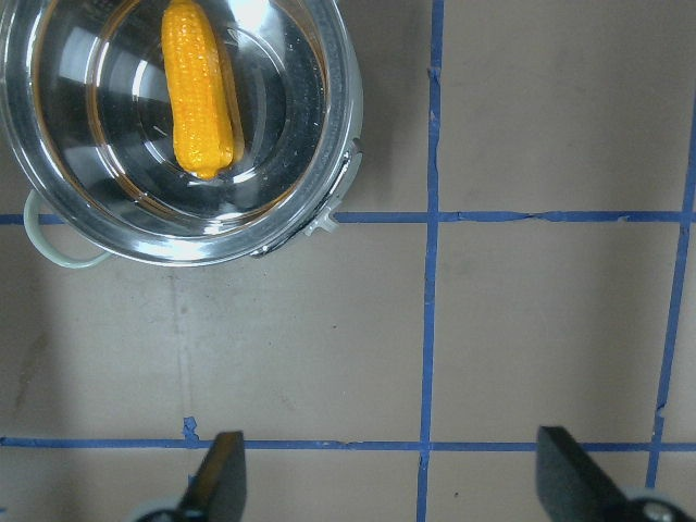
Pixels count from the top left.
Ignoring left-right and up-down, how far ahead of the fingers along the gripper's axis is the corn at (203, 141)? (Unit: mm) 246
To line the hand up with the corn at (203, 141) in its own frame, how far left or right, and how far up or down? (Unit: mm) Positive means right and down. [-127, -129]
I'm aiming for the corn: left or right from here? left
